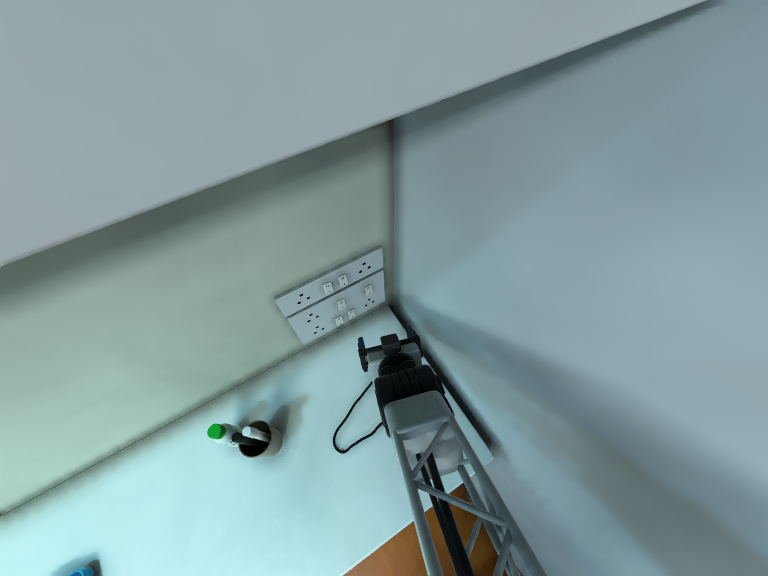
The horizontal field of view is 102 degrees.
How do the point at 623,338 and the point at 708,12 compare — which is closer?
the point at 708,12

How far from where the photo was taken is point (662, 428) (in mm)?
304

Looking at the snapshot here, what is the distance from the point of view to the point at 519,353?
466 millimetres

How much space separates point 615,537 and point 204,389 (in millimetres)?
832

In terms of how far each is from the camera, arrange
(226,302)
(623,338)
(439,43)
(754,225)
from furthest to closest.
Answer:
(226,302)
(623,338)
(754,225)
(439,43)

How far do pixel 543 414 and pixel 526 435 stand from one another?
0.380 feet

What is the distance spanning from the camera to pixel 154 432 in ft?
2.482

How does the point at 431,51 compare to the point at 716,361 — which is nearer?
the point at 431,51

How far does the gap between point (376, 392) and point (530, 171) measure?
34.5 centimetres

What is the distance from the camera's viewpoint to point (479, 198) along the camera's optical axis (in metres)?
0.382

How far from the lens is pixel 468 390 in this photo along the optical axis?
736 mm

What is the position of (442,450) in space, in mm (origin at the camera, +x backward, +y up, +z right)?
(-381, -198, 71)

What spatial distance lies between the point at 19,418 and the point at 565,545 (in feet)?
3.411

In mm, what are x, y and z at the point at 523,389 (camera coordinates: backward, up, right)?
(-506, -164, 225)

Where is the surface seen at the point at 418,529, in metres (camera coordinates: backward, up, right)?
(-0.260, -0.201, 0.029)

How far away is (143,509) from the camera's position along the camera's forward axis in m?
0.676

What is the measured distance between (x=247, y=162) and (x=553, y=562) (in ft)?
3.615

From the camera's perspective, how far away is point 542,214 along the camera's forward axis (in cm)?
31.0

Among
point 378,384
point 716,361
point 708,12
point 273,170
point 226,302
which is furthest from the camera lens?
point 226,302

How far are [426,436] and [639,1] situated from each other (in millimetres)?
385

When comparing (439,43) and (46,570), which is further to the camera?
(46,570)

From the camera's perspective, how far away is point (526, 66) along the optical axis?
0.267ft

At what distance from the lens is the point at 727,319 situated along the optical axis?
0.704ft
